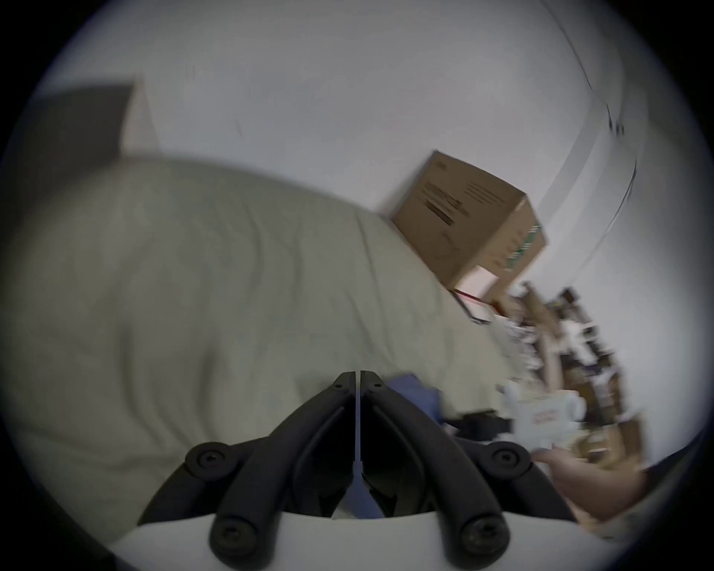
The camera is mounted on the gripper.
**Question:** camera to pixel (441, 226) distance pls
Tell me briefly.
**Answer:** Depth: 88.8 centimetres.

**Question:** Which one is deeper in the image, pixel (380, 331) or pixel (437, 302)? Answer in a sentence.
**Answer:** I think pixel (437, 302).

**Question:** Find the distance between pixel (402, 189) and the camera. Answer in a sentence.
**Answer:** I'd estimate 110.0 centimetres.

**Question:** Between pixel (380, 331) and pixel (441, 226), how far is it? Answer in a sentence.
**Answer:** They're about 68.9 centimetres apart.

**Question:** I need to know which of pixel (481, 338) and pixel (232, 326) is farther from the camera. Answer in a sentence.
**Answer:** It's pixel (481, 338).

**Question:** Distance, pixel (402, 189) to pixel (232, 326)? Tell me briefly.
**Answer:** roughly 112.4 centimetres

